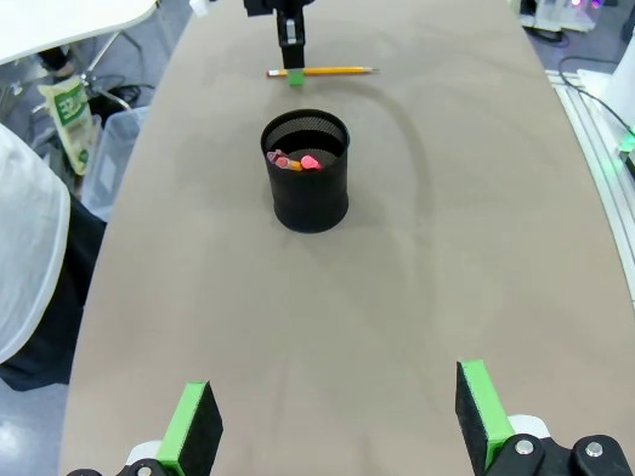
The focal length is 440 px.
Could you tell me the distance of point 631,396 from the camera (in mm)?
344

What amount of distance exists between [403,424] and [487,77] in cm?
49.8

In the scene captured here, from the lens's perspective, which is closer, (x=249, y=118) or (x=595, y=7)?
(x=249, y=118)

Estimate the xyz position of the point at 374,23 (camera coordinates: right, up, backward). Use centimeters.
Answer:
(9.3, 35.9, -67.3)

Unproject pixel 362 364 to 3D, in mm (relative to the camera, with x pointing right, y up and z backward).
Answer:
(41, -115, -387)

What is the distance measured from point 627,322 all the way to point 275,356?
0.374 m

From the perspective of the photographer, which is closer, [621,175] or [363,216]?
[363,216]

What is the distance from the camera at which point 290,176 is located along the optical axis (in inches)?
15.28

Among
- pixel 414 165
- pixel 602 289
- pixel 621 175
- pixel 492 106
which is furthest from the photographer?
pixel 621 175

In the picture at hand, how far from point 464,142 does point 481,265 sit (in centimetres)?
17.4

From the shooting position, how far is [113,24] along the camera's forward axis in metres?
0.757

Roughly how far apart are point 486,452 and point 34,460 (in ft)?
5.389

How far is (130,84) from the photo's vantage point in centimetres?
203.6

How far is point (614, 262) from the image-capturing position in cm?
42.4

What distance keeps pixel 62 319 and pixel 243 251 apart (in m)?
0.422

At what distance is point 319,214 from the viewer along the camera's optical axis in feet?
1.436

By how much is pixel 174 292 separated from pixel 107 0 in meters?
0.789

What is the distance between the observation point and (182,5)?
2.465 metres

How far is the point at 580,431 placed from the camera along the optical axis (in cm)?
33.4

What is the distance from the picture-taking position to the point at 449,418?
356 mm

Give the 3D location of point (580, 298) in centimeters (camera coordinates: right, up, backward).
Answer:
(27.9, -6.1, -40.6)

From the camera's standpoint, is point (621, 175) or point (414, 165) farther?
point (621, 175)

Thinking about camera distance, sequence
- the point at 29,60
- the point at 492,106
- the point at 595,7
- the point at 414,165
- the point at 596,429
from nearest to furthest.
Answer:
1. the point at 596,429
2. the point at 414,165
3. the point at 492,106
4. the point at 595,7
5. the point at 29,60
